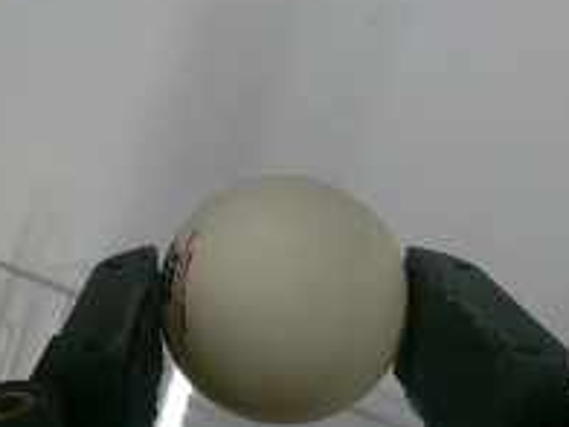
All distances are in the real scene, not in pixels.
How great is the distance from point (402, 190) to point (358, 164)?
2.5 centimetres

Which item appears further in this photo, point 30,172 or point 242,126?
point 30,172

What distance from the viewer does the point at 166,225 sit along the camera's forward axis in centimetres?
33.9

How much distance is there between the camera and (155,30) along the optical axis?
35.1cm

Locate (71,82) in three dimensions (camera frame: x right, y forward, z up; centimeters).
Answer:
(-12.4, 36.3, 7.6)

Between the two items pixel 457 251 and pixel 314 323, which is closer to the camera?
pixel 314 323

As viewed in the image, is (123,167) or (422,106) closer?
(422,106)

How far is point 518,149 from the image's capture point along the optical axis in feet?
0.976

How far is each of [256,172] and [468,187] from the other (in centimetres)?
10.3

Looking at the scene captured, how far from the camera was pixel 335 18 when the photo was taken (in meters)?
0.325

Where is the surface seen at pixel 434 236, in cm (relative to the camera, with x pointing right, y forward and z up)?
(6.9, 30.3, -1.1)

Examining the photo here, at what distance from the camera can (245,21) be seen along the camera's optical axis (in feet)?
1.108

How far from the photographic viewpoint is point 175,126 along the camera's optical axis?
343mm

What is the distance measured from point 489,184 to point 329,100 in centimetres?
8.6

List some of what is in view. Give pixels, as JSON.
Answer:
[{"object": "clear tray", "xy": [47, 291]}, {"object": "white ball", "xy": [285, 300]}]

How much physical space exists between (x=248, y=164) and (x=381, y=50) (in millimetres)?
85

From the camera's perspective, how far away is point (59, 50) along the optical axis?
0.366 m

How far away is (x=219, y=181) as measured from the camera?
333mm
